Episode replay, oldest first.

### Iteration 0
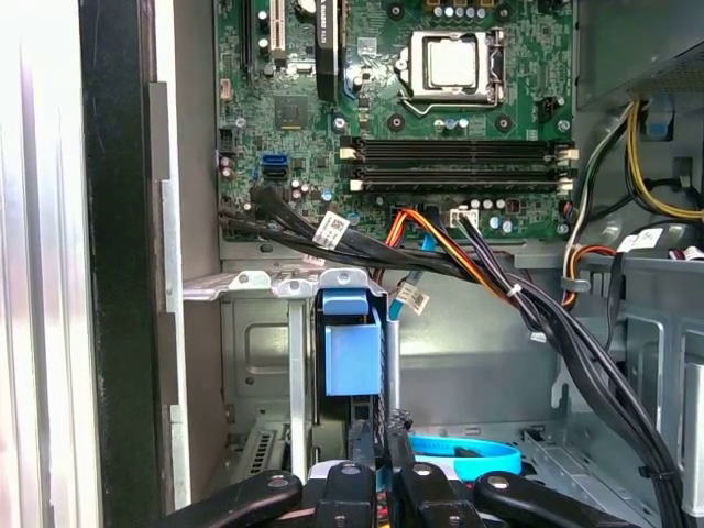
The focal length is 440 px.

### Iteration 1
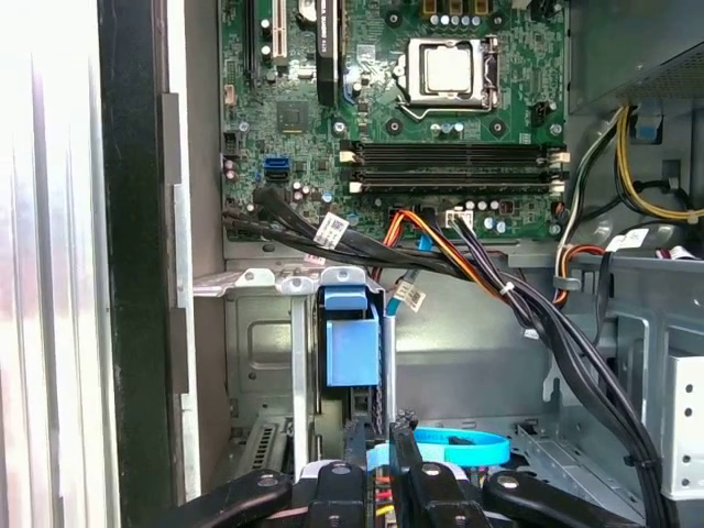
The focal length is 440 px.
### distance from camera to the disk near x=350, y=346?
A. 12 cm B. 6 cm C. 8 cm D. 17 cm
D. 17 cm

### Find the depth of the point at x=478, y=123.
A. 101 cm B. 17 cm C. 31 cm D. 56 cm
C. 31 cm

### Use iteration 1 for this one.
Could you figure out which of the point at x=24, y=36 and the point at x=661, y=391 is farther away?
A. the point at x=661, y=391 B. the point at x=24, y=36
B. the point at x=24, y=36

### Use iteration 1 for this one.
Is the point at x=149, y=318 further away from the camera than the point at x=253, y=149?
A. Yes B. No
B. No

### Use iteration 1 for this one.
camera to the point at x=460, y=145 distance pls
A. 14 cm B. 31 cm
B. 31 cm

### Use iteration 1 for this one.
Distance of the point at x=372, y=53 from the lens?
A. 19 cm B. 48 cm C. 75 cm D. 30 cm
D. 30 cm

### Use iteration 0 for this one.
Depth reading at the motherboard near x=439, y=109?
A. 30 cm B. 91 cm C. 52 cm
A. 30 cm

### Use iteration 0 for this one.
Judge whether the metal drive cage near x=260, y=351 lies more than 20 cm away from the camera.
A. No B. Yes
B. Yes

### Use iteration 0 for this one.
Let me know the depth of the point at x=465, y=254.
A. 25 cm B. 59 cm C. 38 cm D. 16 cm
A. 25 cm

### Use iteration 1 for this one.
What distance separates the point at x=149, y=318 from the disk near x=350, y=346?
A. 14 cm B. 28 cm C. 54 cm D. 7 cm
D. 7 cm

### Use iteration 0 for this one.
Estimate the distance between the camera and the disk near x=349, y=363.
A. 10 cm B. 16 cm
B. 16 cm

